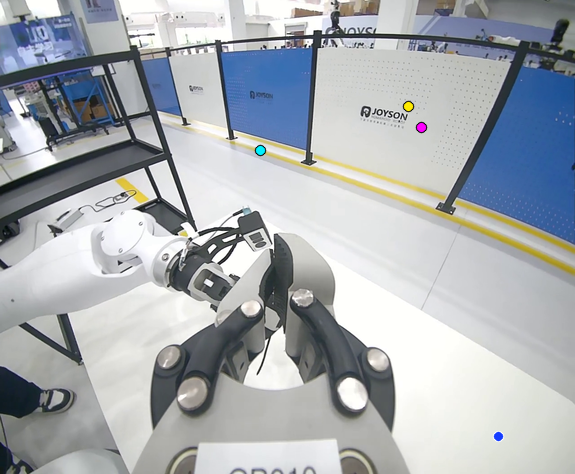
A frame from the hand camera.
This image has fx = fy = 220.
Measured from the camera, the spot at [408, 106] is 1.4 metres away.
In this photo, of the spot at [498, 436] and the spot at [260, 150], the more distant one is the spot at [260, 150].
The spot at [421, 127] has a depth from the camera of 1.5 metres.
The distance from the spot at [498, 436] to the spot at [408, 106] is 1.8 metres.
